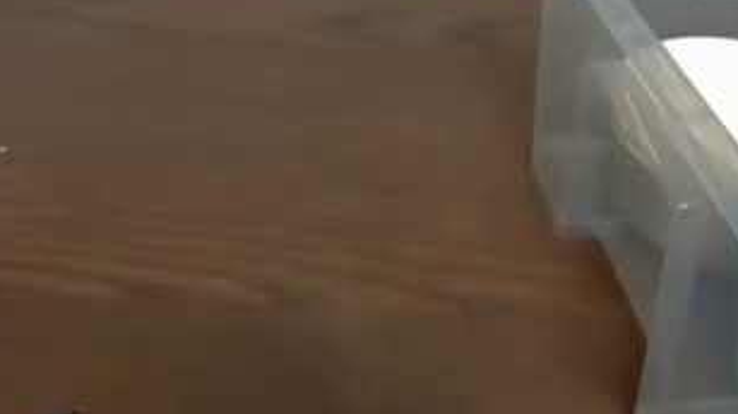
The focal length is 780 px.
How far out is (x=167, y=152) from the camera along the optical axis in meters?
0.40

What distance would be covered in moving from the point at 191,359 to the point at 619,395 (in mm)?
164

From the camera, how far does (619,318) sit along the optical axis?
1.064 ft

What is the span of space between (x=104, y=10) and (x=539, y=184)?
311 mm

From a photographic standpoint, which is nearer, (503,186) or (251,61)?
(503,186)

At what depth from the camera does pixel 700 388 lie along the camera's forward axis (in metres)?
0.23

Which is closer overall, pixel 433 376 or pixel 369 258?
pixel 433 376

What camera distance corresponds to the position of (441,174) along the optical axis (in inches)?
15.66

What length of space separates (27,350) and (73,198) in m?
0.09

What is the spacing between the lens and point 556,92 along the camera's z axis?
1.117 ft

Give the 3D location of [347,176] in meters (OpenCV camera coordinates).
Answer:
(-0.010, -0.015, 0.394)

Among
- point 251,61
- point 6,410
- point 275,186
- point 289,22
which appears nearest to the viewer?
point 6,410

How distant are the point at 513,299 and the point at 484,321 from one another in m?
0.02

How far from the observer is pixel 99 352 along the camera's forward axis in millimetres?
309

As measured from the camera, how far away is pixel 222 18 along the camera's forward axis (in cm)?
51.9

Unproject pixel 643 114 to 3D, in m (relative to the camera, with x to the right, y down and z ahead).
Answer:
(0.078, -0.026, 0.215)

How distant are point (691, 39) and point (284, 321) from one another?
23.8cm

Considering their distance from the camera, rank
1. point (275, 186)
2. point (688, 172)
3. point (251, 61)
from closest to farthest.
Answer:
1. point (688, 172)
2. point (275, 186)
3. point (251, 61)

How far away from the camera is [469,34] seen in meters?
0.51

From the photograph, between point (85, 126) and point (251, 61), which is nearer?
point (85, 126)

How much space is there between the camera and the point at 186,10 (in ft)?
1.71

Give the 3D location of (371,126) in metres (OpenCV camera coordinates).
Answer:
(0.002, -0.044, 0.429)

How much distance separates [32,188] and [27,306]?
0.250ft
